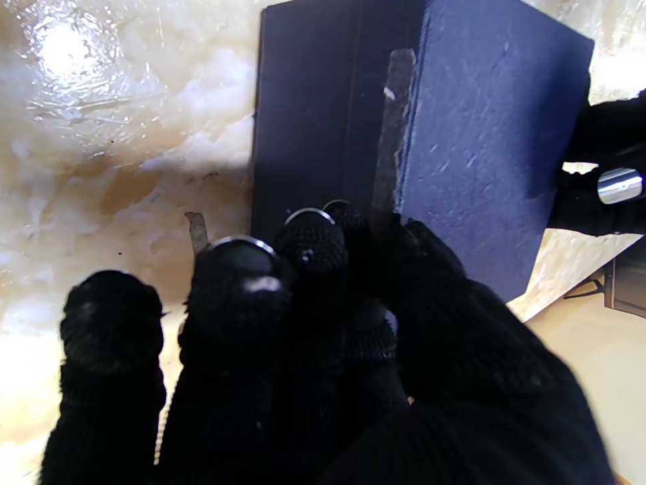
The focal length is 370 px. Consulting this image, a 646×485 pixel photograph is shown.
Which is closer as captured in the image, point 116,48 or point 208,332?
point 208,332

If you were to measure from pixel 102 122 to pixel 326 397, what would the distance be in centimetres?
13.1

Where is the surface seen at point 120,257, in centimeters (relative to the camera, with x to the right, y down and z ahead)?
(-9.3, 0.7, 16.3)

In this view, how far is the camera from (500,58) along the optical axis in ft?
0.464

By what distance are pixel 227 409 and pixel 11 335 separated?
5.19 inches

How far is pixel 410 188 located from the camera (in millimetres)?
120

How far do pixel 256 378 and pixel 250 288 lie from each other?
23mm

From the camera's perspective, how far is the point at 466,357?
0.071 m

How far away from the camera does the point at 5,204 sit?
0.130 m

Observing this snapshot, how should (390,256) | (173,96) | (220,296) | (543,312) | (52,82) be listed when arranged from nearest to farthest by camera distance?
(220,296)
(390,256)
(52,82)
(173,96)
(543,312)

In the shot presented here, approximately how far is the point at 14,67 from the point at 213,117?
0.073 meters

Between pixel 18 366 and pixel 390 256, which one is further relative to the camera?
pixel 18 366

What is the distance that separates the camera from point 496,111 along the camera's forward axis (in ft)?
0.485

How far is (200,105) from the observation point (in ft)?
0.520

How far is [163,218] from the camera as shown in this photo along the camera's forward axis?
0.168 metres

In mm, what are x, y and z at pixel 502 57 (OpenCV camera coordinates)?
(67, -69, 141)

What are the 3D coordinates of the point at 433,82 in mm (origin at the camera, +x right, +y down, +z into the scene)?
(35, -51, 118)

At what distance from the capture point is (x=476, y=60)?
0.132 meters

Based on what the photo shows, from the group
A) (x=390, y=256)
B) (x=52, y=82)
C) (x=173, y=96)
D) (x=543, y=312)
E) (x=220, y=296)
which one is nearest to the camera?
(x=220, y=296)

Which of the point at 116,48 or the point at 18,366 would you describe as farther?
the point at 18,366

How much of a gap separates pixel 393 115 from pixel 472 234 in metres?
0.071

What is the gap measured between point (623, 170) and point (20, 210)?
24.6cm

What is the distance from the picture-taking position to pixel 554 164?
19.7 centimetres
